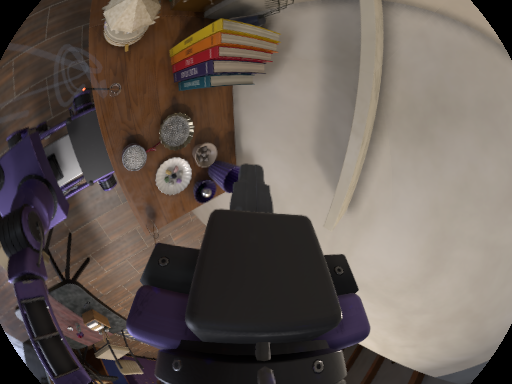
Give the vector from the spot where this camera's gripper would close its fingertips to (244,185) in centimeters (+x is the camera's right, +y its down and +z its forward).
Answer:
(-0.4, 1.5, -4.2)

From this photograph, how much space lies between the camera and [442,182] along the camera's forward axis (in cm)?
23.8

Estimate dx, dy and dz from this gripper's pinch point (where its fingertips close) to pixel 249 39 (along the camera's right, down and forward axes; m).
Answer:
(-0.009, -0.313, 0.108)

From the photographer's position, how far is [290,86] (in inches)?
17.28

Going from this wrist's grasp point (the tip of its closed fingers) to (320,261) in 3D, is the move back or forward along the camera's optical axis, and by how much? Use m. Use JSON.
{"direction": "back", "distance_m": 0.130}

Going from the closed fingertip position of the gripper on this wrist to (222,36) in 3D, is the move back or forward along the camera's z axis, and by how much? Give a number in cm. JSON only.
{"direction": "forward", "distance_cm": 6.8}

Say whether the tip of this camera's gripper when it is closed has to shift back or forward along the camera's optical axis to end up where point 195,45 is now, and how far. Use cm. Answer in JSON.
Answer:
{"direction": "forward", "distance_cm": 11.5}

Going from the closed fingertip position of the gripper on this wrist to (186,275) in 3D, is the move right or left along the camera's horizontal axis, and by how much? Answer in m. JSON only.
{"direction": "left", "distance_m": 0.019}

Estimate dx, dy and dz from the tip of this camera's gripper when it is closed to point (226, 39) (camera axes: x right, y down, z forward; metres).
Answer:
(-0.053, -0.280, 0.077)

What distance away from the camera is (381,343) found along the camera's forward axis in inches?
21.41

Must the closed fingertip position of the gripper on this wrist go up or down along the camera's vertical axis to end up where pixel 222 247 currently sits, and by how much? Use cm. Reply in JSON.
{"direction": "down", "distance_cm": 3.2}

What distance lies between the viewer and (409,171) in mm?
302

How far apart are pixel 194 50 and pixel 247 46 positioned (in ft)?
0.42

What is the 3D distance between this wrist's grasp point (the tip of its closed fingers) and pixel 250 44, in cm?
32.6

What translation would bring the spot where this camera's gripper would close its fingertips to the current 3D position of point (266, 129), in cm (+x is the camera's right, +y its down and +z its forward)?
(4.2, -20.1, 41.6)

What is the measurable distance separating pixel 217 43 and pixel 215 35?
21mm

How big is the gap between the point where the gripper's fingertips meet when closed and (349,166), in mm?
245

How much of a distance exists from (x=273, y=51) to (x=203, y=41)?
0.17 m

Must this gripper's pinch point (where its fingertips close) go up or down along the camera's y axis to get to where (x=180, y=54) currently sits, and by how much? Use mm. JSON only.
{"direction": "up", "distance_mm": 354}

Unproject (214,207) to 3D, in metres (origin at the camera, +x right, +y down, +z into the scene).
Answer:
(-0.304, 0.114, 1.245)
